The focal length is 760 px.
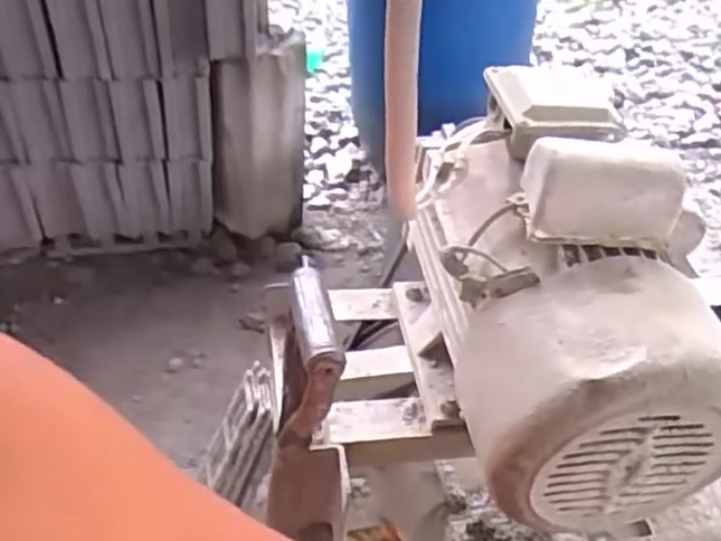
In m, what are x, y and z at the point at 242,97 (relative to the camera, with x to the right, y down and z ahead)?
(-0.268, -0.395, 1.748)

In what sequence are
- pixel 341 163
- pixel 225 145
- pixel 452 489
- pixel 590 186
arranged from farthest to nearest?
pixel 341 163, pixel 225 145, pixel 452 489, pixel 590 186

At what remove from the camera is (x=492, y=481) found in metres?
0.657

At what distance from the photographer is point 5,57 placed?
1.620 m

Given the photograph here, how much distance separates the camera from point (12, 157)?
5.803 ft

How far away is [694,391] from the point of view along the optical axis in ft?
1.956

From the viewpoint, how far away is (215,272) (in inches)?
79.58

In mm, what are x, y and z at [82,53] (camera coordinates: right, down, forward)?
(-585, -460, 1633)

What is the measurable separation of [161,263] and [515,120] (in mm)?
1523

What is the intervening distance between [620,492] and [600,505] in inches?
0.93

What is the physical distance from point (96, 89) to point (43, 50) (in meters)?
0.129

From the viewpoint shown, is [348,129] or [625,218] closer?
[625,218]

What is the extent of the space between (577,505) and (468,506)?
0.401 meters

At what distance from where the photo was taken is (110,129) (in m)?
1.765

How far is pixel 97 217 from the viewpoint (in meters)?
1.920

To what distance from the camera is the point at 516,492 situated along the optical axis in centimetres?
65.6

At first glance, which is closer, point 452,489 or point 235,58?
point 452,489

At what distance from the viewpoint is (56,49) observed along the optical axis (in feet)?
5.325

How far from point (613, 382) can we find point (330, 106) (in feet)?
7.593

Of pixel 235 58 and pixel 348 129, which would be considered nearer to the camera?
pixel 235 58

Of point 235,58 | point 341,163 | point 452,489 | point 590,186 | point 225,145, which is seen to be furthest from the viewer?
point 341,163

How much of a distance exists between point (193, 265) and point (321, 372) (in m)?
1.505

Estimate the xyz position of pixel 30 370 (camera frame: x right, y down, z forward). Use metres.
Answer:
(-0.096, 0.029, 0.229)
